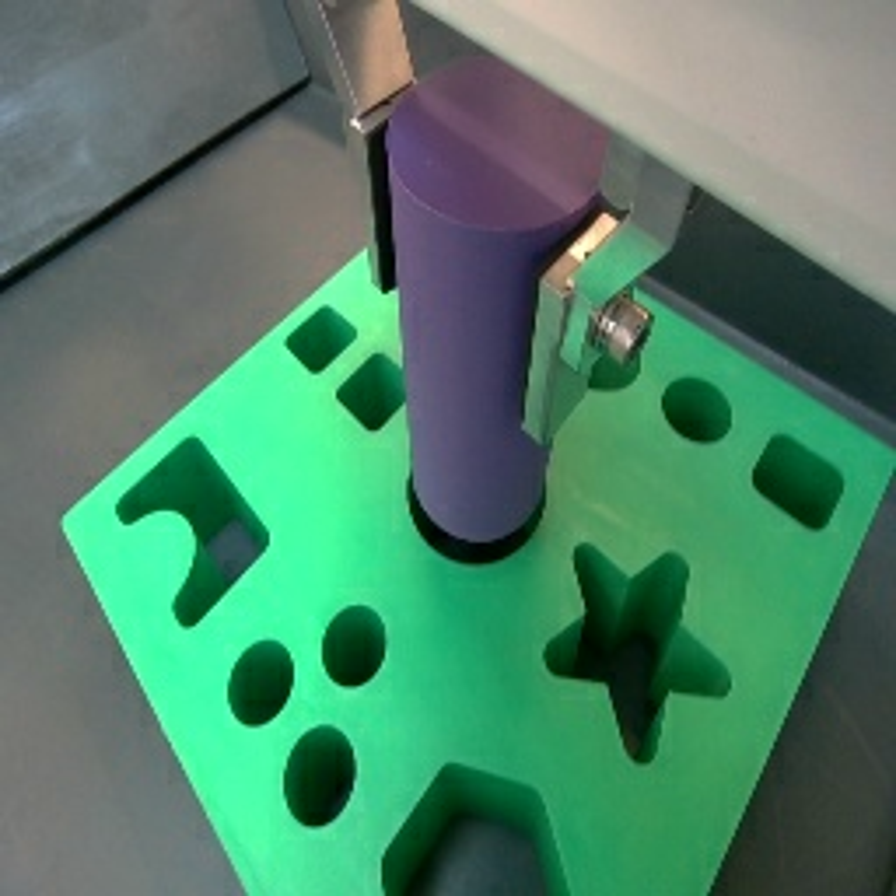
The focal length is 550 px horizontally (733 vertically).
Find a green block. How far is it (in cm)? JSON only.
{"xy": [334, 691], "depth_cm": 17.5}
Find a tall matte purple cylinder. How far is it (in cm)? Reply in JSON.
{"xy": [491, 169], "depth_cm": 11.5}
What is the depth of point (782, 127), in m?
0.063
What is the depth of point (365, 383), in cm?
24.9
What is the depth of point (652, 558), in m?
0.188
